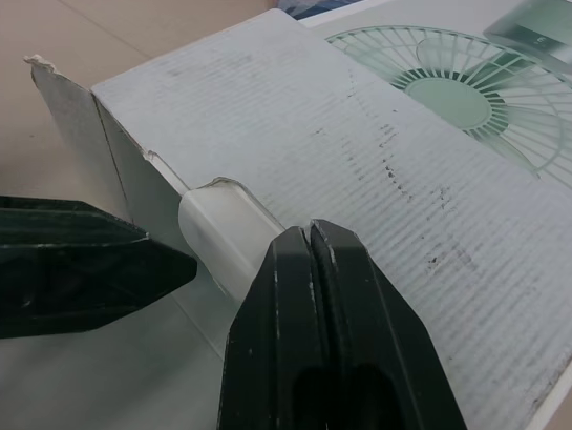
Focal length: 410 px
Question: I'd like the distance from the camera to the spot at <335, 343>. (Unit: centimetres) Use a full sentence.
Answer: The picture puts the spot at <335, 343> at a depth of 6.3 cm.

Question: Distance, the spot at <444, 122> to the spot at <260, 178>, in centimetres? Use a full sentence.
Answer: The spot at <444, 122> and the spot at <260, 178> sit about 6.6 cm from each other.

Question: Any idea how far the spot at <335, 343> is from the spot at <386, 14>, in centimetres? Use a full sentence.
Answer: From the spot at <335, 343> to the spot at <386, 14> it is 16.7 cm.

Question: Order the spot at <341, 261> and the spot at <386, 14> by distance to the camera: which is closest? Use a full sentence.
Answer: For the spot at <341, 261> versus the spot at <386, 14>, closer to the camera is the spot at <341, 261>.

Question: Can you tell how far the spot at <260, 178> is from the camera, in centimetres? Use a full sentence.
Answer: Judging by eye, the spot at <260, 178> is 11.4 cm from the camera.

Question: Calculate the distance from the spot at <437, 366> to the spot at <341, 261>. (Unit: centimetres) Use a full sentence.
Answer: The spot at <341, 261> lies at a distance from the spot at <437, 366> of about 2.4 cm.

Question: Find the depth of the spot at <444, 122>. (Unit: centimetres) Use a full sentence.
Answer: The picture puts the spot at <444, 122> at a depth of 13.5 cm.

